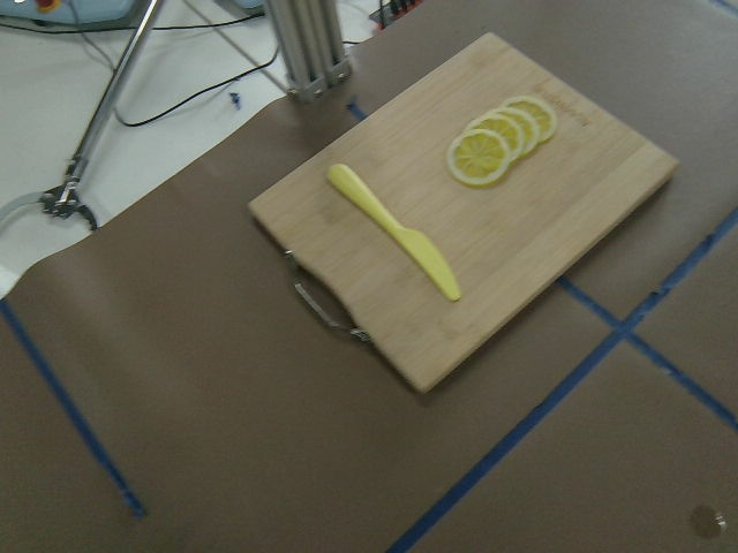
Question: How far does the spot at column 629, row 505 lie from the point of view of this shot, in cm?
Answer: Approximately 39.5 centimetres.

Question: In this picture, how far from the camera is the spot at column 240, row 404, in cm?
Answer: Approximately 45.0 centimetres.

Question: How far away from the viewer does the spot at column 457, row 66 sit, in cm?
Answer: Approximately 56.0 centimetres.

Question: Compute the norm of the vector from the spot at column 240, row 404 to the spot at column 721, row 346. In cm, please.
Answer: Approximately 39.9 centimetres.

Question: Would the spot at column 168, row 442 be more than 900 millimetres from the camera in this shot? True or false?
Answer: False.

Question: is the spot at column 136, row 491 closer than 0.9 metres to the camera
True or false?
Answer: True.

